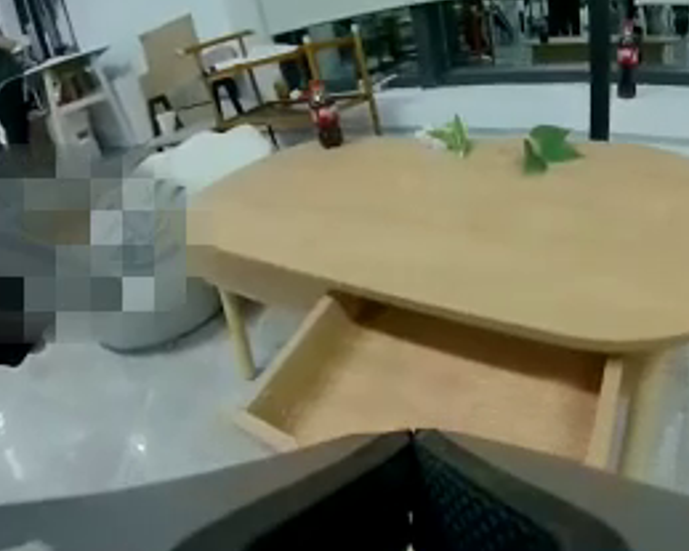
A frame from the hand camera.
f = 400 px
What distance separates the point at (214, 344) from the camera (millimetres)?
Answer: I'd estimate 1167mm.
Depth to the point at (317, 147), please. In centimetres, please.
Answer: Looks like 94.6cm.
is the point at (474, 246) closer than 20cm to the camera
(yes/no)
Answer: No
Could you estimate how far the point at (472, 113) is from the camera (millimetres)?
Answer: About 1287mm.
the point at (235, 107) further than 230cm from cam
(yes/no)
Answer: No
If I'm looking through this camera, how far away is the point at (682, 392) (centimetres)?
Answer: Depth: 61.6cm.
